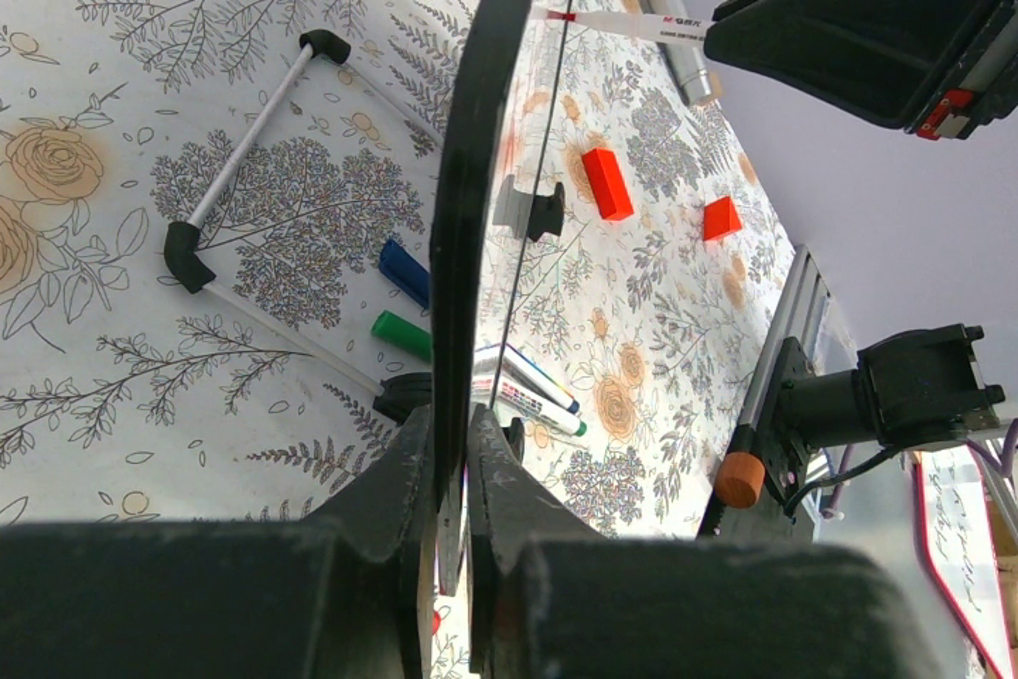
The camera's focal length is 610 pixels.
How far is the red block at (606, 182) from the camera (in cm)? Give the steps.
Physical span ≈ 5.3 cm
Endpoints: (595, 148), (619, 218)
Apparent span = √((619 − 595)² + (218 − 148)²) = 74 px
Distance = focal length × physical span / apparent span = 610 × 5.3 / 74 = 43.7 cm
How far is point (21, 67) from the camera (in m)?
0.200
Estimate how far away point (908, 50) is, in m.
0.210
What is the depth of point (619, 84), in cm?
52.5
